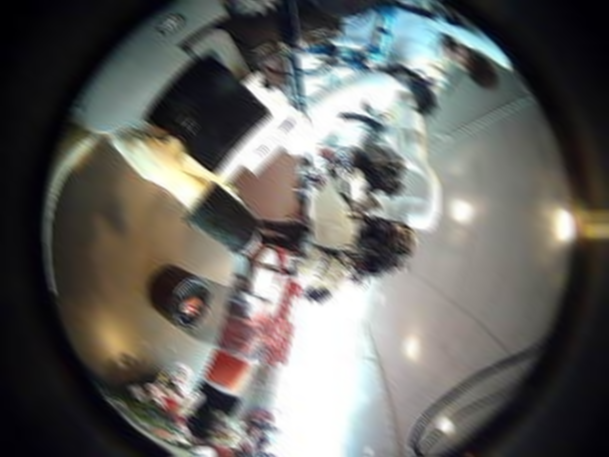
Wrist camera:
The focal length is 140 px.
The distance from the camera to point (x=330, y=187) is 0.6 ft.
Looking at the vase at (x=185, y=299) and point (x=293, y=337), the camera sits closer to the vase at (x=185, y=299).
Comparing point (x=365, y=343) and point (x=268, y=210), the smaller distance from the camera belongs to point (x=268, y=210).
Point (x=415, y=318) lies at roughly 6.3 ft from the camera.
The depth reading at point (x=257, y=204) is 7.5 ft.
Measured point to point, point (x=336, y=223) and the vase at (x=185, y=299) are 1.0 ft apart.
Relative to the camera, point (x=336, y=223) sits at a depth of 0.6 ft.
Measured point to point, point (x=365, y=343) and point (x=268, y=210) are 14.7 ft apart.
